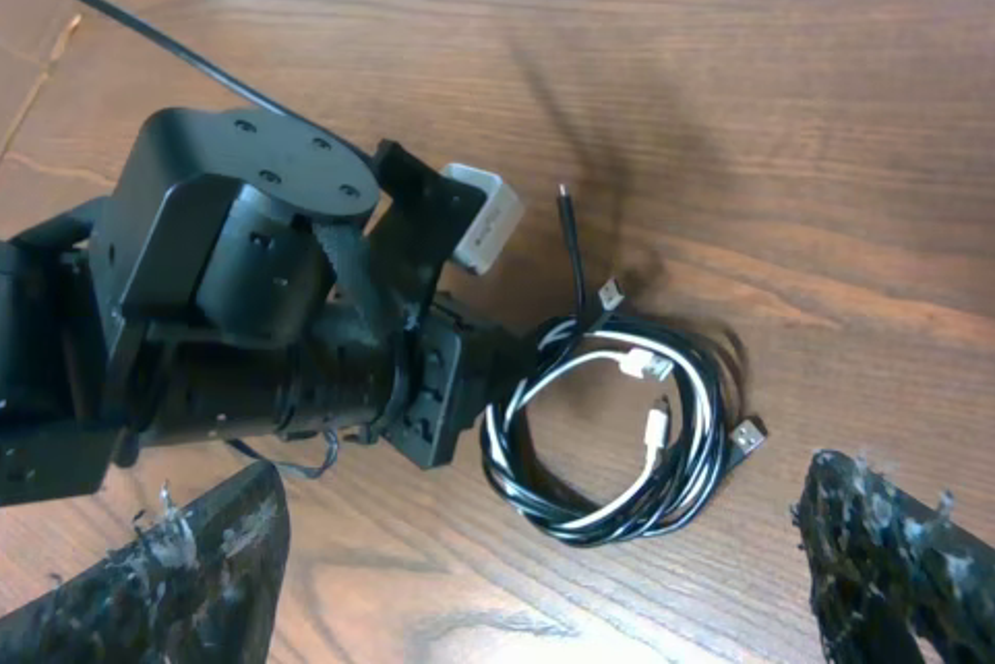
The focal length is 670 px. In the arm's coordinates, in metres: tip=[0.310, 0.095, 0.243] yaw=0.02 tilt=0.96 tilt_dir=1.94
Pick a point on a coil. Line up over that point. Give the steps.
Coil: pixel (578, 520)
Spot straight below the gripper: (777, 589)
Error right in the picture ≈ -0.089 m
Error up in the picture ≈ 0.033 m
Picture right, in the arm's axes = (cos(yaw), sin(yaw)) = (cos(0.02), sin(0.02)) = (1.000, 0.020)
Picture up, in the arm's axes = (-sin(yaw), cos(yaw)) = (-0.020, 1.000)
Move = error right · picture right + error up · picture up = -0.089 · (1.000, 0.020) + 0.033 · (-0.020, 1.000) = (-0.090, 0.031) m
Goal = tip + move = (0.310, 0.095) + (-0.090, 0.031) = (0.220, 0.126) m
Distance to move = √((-0.090)² + 0.031²) = 0.095 m
Lined up before moving (within 0.02 m)? 0.095 ≥ 0.02, so no
